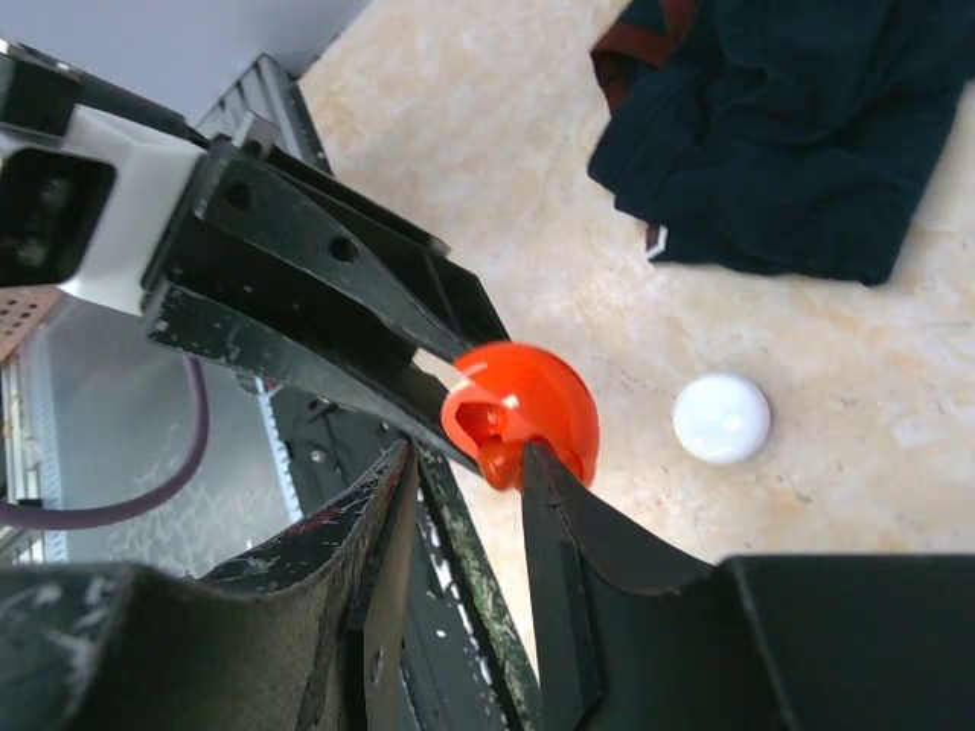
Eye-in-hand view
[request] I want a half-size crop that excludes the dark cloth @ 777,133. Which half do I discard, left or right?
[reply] right
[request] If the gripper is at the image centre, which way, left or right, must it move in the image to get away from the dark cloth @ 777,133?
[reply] left
